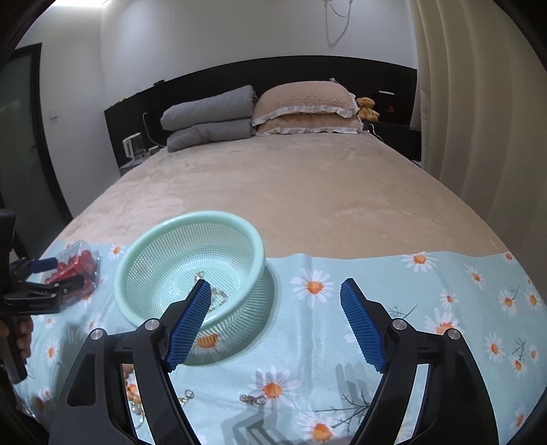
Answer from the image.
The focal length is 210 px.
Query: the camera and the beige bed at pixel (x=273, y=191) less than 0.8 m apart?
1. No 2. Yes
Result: 2. Yes
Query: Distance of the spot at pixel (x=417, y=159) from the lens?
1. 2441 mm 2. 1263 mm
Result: 2. 1263 mm
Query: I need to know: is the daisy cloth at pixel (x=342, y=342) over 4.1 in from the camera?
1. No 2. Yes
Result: 2. Yes
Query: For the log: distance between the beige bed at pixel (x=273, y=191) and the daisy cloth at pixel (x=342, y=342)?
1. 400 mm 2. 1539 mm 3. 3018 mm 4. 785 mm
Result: 1. 400 mm
